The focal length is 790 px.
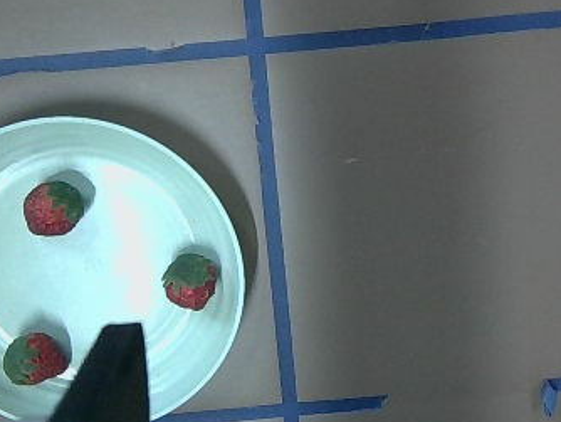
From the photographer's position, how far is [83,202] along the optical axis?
473 mm

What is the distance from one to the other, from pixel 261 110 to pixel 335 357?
16.6 centimetres

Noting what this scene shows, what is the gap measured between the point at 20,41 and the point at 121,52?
2.24 inches

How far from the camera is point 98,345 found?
137 millimetres

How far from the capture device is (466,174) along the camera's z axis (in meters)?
0.467

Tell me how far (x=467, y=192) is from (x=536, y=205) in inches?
1.72

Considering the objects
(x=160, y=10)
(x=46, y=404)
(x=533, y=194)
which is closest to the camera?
(x=160, y=10)

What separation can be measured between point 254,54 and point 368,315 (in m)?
0.177

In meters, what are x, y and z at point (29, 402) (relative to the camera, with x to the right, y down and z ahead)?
(-0.153, 0.117, 0.502)

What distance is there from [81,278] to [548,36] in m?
0.312

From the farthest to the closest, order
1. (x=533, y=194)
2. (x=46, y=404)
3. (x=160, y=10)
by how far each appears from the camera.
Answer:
(x=46, y=404), (x=533, y=194), (x=160, y=10)

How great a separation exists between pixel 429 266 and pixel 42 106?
0.819ft

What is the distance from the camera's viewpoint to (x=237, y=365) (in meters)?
0.511

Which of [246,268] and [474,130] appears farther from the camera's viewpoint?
[246,268]

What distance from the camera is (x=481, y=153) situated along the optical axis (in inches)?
18.24

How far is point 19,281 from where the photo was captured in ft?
1.604

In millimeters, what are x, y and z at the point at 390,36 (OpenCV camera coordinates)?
(63, -100, 443)

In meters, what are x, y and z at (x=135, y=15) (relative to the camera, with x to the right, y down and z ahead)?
(-0.082, -0.110, 0.443)

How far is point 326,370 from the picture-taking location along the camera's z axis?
1.676 feet

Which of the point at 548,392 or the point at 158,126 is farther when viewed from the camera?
the point at 548,392

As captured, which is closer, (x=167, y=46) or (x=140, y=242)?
(x=167, y=46)

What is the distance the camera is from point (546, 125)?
457mm

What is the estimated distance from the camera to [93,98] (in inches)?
18.05
